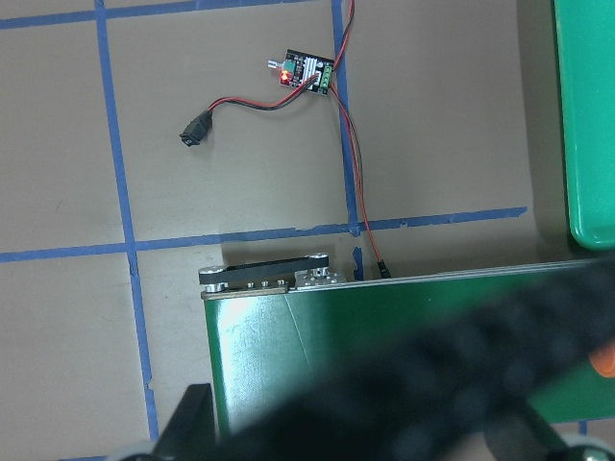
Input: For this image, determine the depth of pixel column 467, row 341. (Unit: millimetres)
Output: It's 155 millimetres away.
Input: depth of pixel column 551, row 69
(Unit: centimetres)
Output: Pixel column 551, row 69 sits about 45 centimetres away.
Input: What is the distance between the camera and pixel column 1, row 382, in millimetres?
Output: That's 507 millimetres.
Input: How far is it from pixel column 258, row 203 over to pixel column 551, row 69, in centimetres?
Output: Estimated: 33 centimetres.
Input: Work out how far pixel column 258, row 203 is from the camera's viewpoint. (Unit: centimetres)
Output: Depth: 47 centimetres.
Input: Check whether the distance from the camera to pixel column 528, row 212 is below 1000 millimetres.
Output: Yes.
